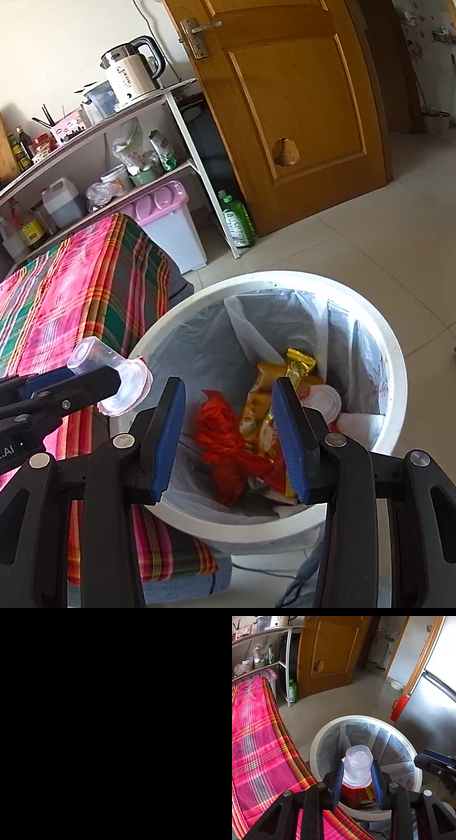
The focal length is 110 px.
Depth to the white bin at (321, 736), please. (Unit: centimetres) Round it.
22 centimetres.
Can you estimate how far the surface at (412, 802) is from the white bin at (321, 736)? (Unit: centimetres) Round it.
Estimated: 19 centimetres.
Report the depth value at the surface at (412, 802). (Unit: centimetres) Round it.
Maybe 5 centimetres.
